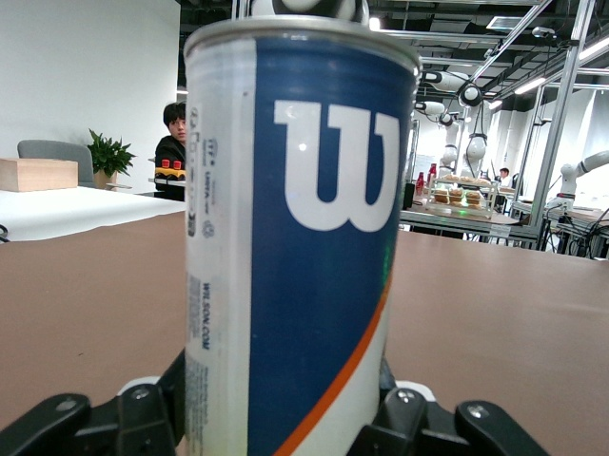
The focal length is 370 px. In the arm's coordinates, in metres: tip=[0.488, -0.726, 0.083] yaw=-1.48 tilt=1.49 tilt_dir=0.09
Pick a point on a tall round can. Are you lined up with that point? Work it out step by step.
Tall round can: pixel (299, 109)
Spot straight below the gripper: below the picture
Gap right in the picture ≈ -0.001 m
Gap up in the picture ≈ -0.071 m, ignoring height (the point only appears above the landing spot because of the viewpoint)
Picture right, in the arm's axes = (cos(yaw), sin(yaw)) = (cos(-1.48), sin(-1.48)) = (0.091, -0.996)
Picture up, in the arm's axes = (-sin(yaw), cos(yaw)) = (0.996, 0.091)
Move = gap right × picture right + gap up × picture up = -0.001 × (0.091, -0.996) + (-0.071) × (0.996, 0.091) = (-0.071, -0.005) m
New position = tip + move = (0.488, -0.726) + (-0.071, -0.005) = (0.417, -0.731) m
Length of the move = √((-0.071)² + (-0.005)²) = 0.071 m
Lined up (within 0.02 m)? 0.071 ≥ 0.02, so no
